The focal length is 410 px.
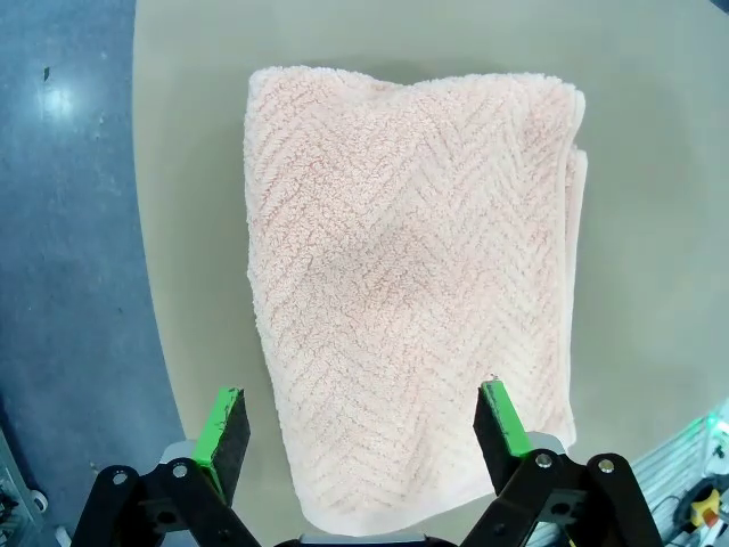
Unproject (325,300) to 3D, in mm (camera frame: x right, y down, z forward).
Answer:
(-18, 10, 193)

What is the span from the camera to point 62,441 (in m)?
1.00

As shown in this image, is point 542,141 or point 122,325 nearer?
point 542,141

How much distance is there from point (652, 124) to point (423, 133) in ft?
0.96

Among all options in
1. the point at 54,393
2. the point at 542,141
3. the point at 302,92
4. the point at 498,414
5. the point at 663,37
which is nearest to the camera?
the point at 498,414

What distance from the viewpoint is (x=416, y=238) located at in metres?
0.20

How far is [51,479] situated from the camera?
100.3 centimetres

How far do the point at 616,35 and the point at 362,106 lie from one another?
0.30 metres

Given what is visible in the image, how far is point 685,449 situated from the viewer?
0.64m

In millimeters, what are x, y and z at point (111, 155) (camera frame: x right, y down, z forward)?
(-686, -337, 942)

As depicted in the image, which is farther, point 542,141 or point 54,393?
point 54,393

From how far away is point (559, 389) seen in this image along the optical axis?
238 mm

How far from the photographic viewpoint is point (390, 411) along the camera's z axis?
0.676 feet

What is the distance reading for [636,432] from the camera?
0.36 metres

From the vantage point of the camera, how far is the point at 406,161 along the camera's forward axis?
18.9 centimetres

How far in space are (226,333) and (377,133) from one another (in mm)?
148

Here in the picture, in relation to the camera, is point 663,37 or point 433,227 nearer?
point 433,227

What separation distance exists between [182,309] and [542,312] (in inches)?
8.44

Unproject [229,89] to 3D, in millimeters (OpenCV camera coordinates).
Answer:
(-81, -115, 223)

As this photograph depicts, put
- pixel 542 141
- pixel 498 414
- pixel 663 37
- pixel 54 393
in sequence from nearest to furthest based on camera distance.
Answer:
1. pixel 498 414
2. pixel 542 141
3. pixel 663 37
4. pixel 54 393

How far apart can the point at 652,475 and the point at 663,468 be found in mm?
41

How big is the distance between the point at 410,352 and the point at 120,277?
1.06 meters

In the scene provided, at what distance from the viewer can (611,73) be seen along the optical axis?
293 mm
